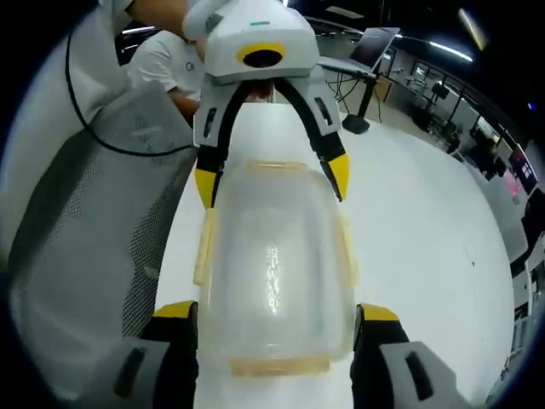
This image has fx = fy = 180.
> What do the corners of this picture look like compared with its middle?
The corners are dark, while the middle is brightly lit.
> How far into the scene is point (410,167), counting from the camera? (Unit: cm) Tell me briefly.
It's roughly 34.9 centimetres from the lens.
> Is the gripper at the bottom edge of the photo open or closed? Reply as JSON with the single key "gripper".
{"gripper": "open"}
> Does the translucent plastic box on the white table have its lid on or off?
The lid appears to be on.
